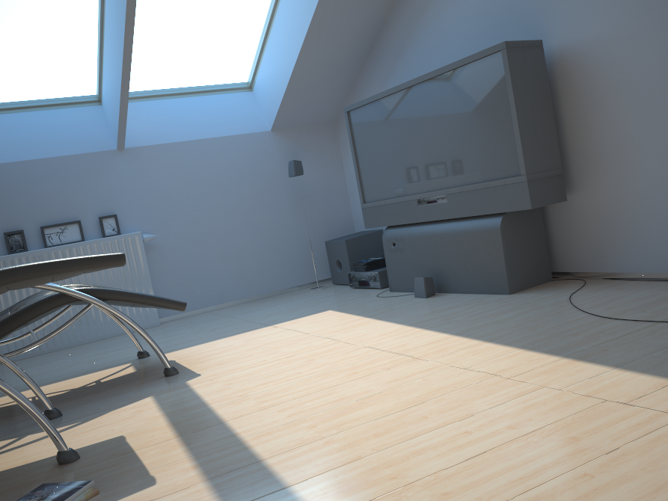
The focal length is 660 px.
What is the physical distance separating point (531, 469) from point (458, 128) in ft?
9.43

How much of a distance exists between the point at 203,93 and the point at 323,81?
1163mm

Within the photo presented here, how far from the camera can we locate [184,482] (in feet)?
6.39

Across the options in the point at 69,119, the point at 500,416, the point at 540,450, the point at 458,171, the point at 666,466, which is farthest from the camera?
the point at 69,119

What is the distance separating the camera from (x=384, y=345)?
10.7 feet

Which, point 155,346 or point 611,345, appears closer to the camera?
point 611,345

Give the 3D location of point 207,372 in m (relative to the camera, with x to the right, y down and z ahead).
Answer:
(-0.65, 0.62, 3.40)

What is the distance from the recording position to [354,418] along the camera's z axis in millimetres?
2240

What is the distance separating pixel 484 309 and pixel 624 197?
1.01 metres

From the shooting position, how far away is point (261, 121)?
617cm

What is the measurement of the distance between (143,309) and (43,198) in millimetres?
1176

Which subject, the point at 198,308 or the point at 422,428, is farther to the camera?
the point at 198,308

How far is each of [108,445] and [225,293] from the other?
348cm

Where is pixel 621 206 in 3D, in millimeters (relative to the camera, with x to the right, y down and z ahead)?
(1615, -246, 3719)

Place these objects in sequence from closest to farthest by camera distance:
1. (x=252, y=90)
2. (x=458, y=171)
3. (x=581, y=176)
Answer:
(x=581, y=176)
(x=458, y=171)
(x=252, y=90)

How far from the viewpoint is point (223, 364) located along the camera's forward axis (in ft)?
11.5

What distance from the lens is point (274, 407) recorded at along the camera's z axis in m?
2.55

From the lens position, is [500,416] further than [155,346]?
No

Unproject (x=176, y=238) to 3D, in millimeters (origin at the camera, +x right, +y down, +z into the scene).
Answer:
(-1354, -100, 5732)

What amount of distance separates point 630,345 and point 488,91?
6.30 ft

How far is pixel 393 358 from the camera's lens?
296 cm

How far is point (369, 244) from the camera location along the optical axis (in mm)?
5851

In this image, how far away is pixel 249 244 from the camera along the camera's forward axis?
19.8 feet
